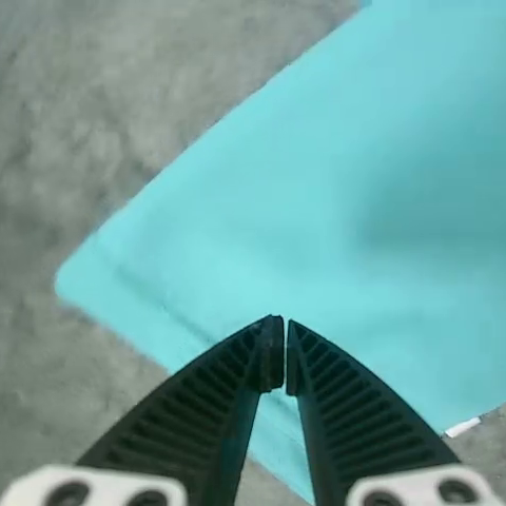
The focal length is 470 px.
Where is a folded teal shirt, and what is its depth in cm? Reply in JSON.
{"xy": [389, 211], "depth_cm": 17.9}
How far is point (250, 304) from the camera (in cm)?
19.1
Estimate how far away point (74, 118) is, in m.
0.17
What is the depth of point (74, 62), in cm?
16.3
